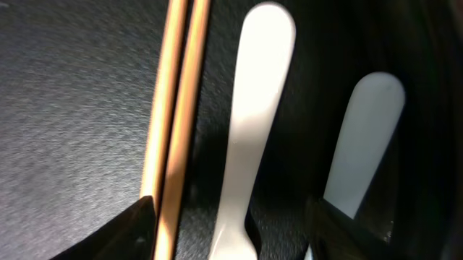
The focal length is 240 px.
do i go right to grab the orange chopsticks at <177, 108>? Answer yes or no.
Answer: No
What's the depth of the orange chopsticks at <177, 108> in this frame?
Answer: 100 millimetres
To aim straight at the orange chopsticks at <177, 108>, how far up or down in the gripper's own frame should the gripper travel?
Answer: Up by 37 millimetres
